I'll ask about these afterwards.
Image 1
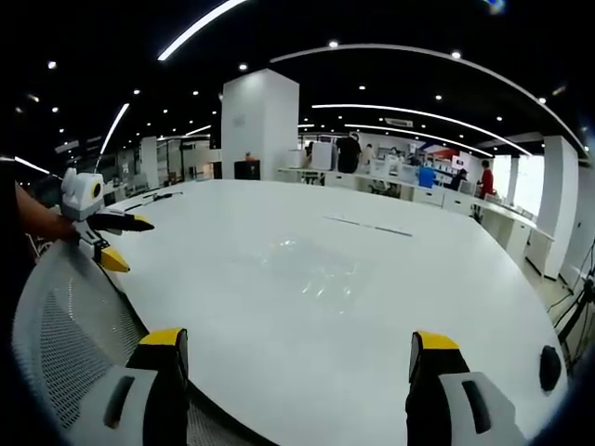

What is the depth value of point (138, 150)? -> 3.86 meters
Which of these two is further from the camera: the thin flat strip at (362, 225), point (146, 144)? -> Point (146, 144)
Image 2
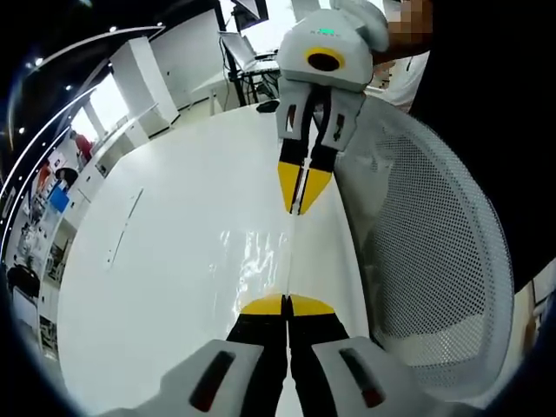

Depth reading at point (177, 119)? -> 3.04 meters
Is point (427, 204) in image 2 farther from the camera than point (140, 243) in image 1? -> No
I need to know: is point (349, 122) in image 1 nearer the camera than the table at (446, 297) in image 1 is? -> No
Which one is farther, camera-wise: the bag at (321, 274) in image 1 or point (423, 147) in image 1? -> Point (423, 147) in image 1
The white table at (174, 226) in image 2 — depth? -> 0.36 meters
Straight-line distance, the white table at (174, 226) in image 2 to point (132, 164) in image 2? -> 0.65 meters
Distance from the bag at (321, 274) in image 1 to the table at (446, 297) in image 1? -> 0.25 meters
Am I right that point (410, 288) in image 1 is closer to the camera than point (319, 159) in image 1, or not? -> Yes
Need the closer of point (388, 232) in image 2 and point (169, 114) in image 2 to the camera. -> Point (388, 232) in image 2
